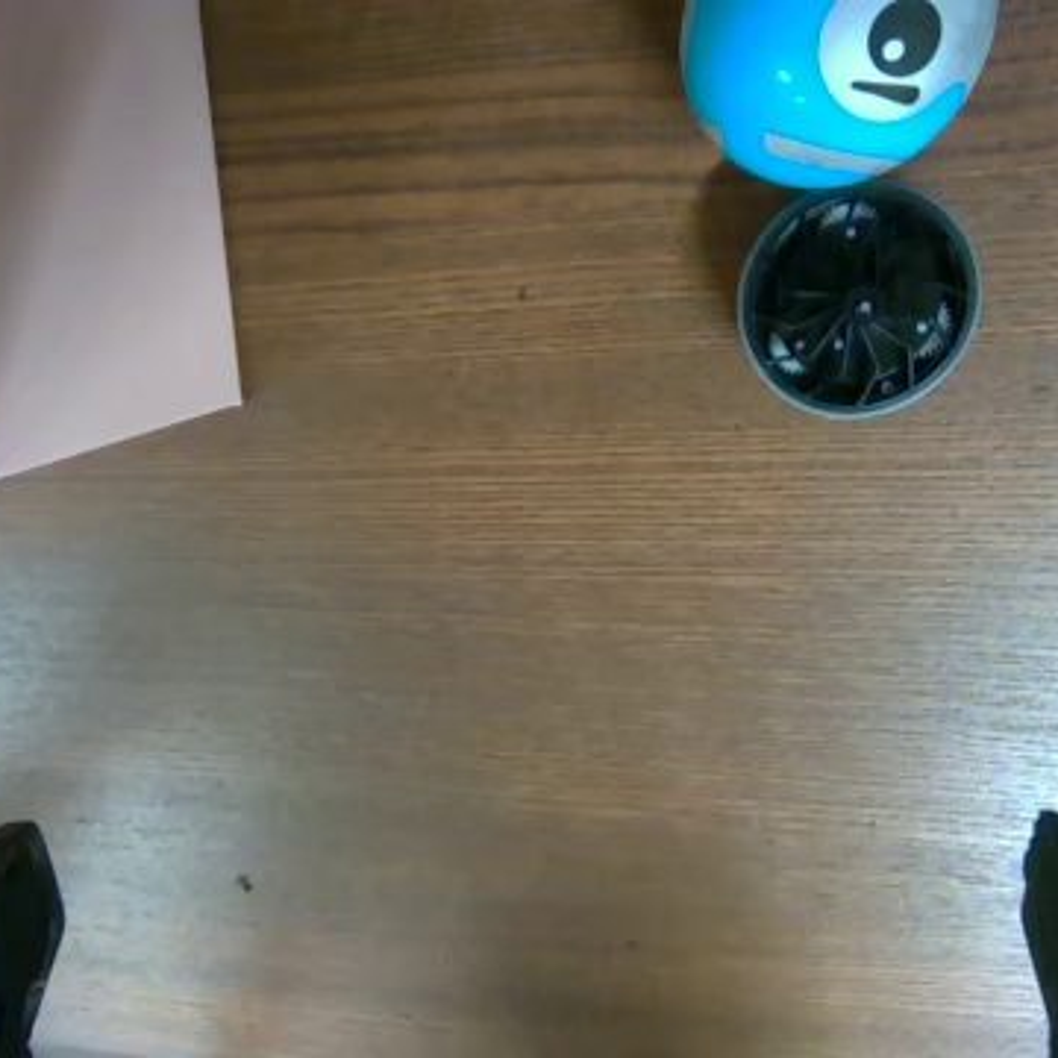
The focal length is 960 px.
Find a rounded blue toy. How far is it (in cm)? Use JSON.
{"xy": [827, 77], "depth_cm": 17.3}
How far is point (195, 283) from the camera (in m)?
0.256
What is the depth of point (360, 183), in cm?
25.6
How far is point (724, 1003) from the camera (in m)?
0.302
